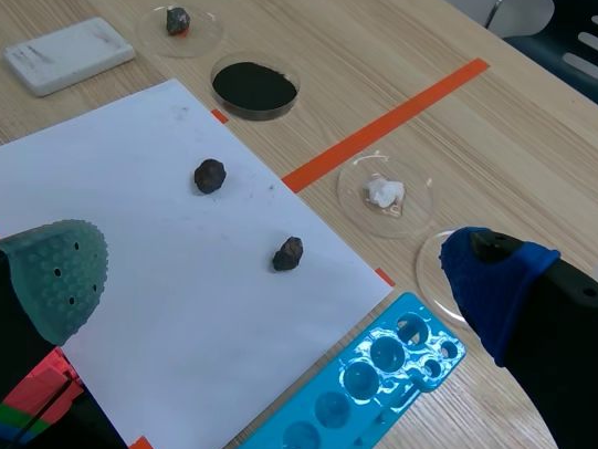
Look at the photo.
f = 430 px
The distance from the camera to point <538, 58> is 105.1 centimeters.
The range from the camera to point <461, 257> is 10.4 centimeters.
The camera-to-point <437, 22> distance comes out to 55.4 centimeters.
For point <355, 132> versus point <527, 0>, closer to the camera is point <355, 132>.
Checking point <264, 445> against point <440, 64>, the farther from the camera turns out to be point <440, 64>.
